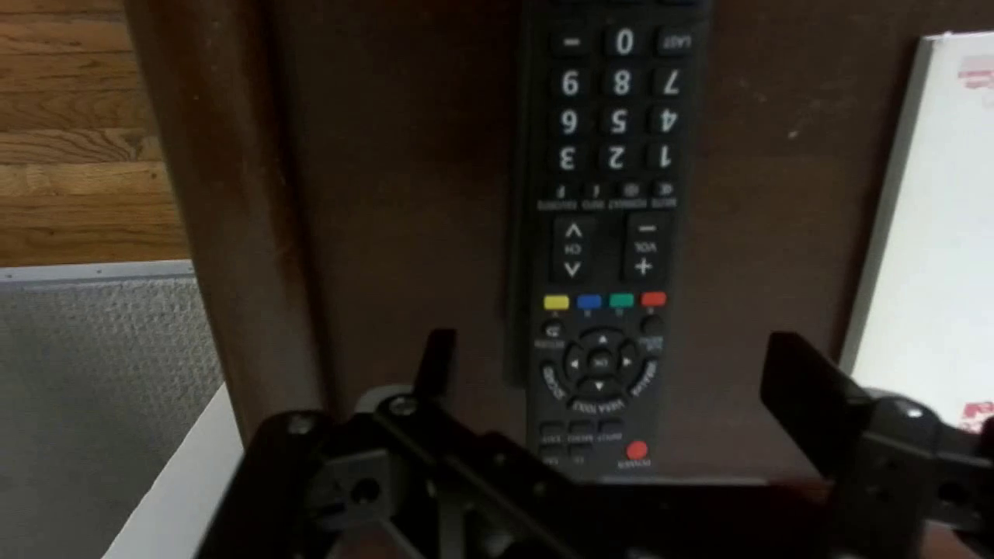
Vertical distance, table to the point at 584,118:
0.045 metres.
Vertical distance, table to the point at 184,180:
0.030 metres.
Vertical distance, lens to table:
0.214 metres.
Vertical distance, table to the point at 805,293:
0.000 metres.
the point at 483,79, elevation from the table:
0.000 metres.
